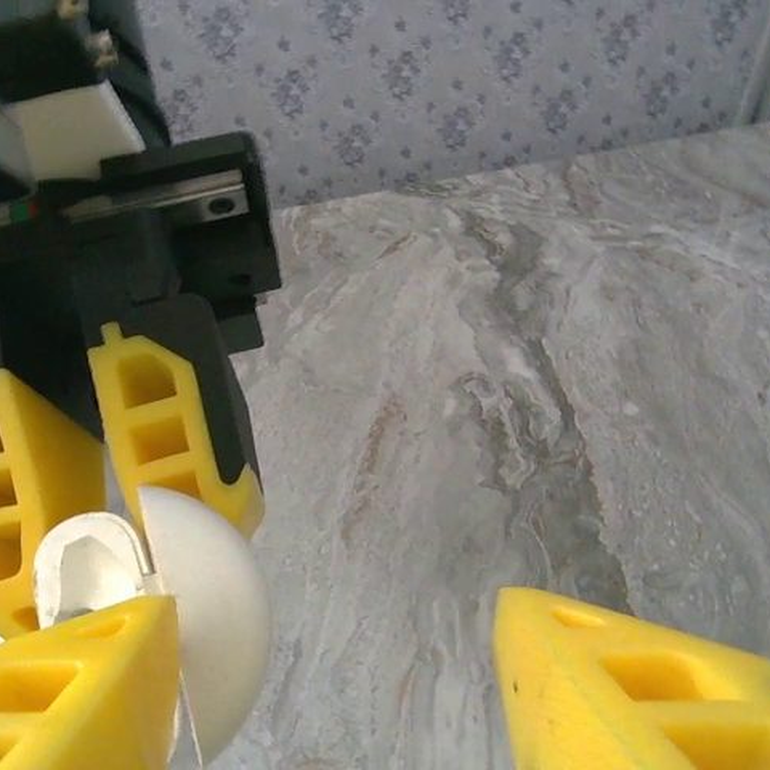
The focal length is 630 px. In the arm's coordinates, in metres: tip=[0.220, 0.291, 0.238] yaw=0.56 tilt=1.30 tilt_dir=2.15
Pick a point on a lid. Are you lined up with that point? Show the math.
Lid: at (210, 618)
Spot straight below the gripper: below the picture
Error right in the picture: about -0.022 m
Error up in the picture: about 0.005 m
Picture right, in the arm's axes = (cos(yaw), sin(yaw)) = (cos(0.56), sin(0.56)) = (0.847, 0.531)
Picture up, in the arm's axes = (-sin(yaw), cos(yaw)) = (-0.531, 0.847)
Move = error right * picture right + error up * picture up = -0.022 * (0.847, 0.531) + 0.005 * (-0.531, 0.847) = (-0.021, -0.007) m
Goal = tip + move = (0.220, 0.291) + (-0.021, -0.007) = (0.199, 0.284) m
Distance to move = sqrt((-0.021)^2 + (-0.007)^2) = 0.022 m
Lined up (within 0.02 m)? 0.022 >= 0.02, so no
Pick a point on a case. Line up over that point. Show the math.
Case: at (82, 570)
Spot straight below the gripper: below the picture
Error right in the picture: about -0.047 m
Error up in the picture: about 0.015 m
Picture right, in the arm's axes = (cos(yaw), sin(yaw)) = (cos(0.56), sin(0.56)) = (0.847, 0.531)
Picture up, in the arm's axes = (-sin(yaw), cos(yaw)) = (-0.531, 0.847)
Move = error right * picture right + error up * picture up = -0.047 * (0.847, 0.531) + 0.015 * (-0.531, 0.847) = (-0.048, -0.012) m
Goal = tip + move = (0.220, 0.291) + (-0.048, -0.012) = (0.172, 0.279) m
Distance to move = sqrt((-0.048)^2 + (-0.012)^2) = 0.049 m
Lined up already (within 0.02 m)? 0.049 >= 0.02, so no
